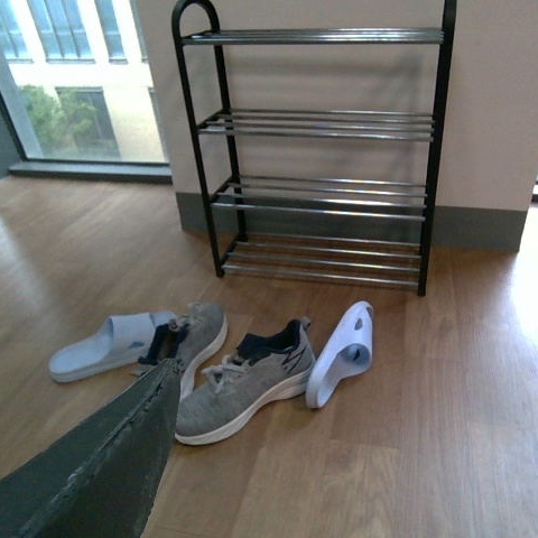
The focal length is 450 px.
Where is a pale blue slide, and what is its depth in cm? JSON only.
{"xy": [346, 353], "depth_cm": 81.0}
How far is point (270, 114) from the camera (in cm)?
105.3
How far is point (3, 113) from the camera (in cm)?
165.0
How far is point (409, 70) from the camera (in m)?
0.935
